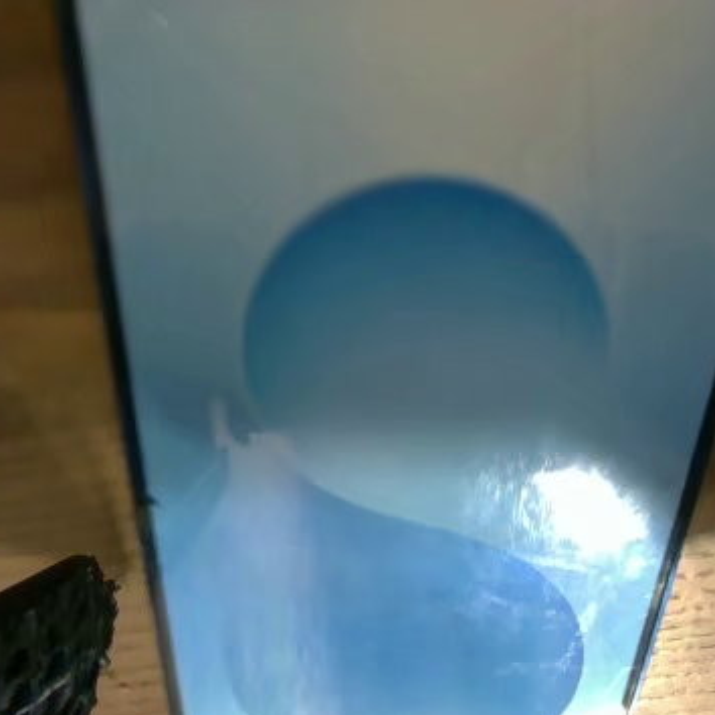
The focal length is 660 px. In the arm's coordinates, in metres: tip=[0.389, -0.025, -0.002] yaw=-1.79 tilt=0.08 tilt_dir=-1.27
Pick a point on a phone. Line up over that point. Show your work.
Phone: at (437, 194)
Going straight down, the gripper lands at: (423, 575)
Error right in the image ≈ 0.001 m
Error up in the image ≈ 0.057 m
Image right, in the arm's axes = (cos(yaw), sin(yaw)) = (cos(-1.79), sin(-1.79)) = (-0.217, -0.976)
Image up, in the arm's axes = (-sin(yaw), cos(yaw)) = (0.976, -0.217)
Move = error right · image right + error up · image up = 0.001 · (-0.217, -0.976) + 0.057 · (0.976, -0.217) = (0.055, -0.013) m
Goal = tip + move = (0.389, -0.025) + (0.055, -0.013) = (0.444, -0.038) m
Length of the move = √(0.055² + (-0.013)²) = 0.057 m
Lined up before moving (within 0.02 m)? 0.057 ≥ 0.02, so no
